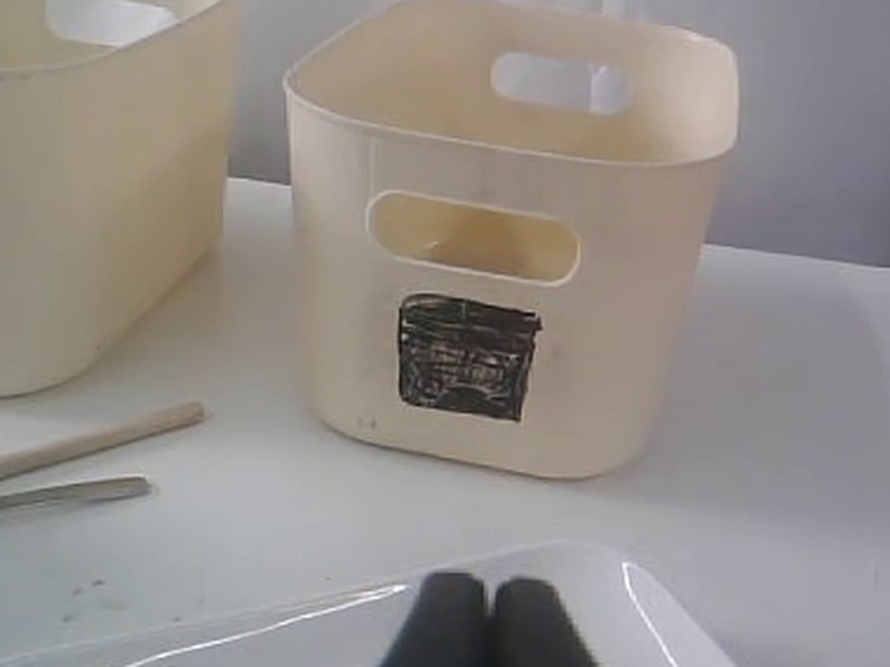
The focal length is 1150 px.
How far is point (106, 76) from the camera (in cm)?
46.6
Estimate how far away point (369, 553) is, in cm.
44.1
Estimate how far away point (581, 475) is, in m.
0.490
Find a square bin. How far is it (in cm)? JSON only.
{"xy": [499, 245], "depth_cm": 64.6}
